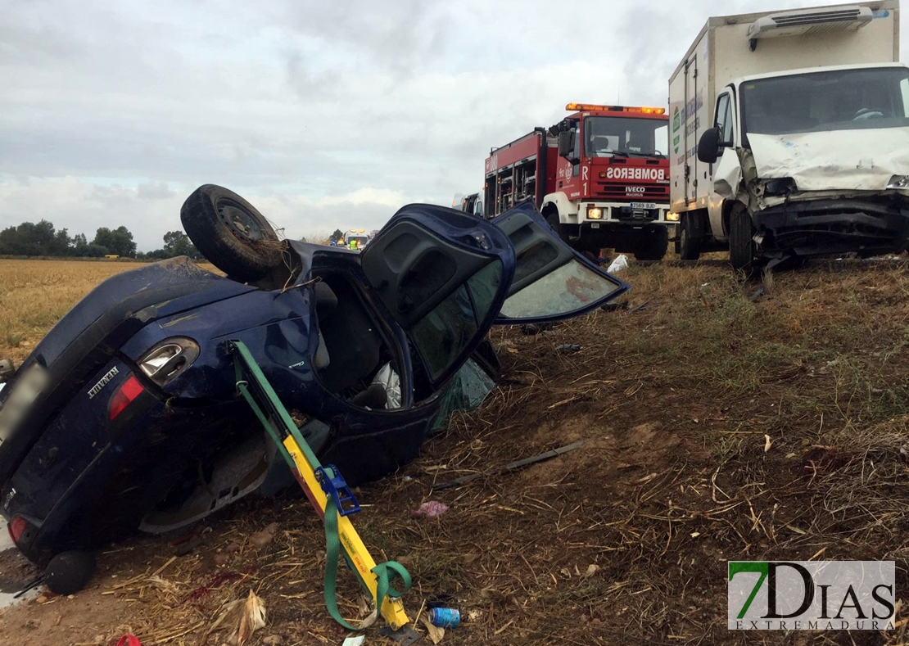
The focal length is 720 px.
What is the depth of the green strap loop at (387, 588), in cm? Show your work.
Endpoints: (379, 563), (379, 609)
Real span ≈ 14.7 cm
Apparent span = 609 − 563 = 46 px
Depth = focal length × real span / apparent span = 720 × 14.7 / 46 = 230.1 cm
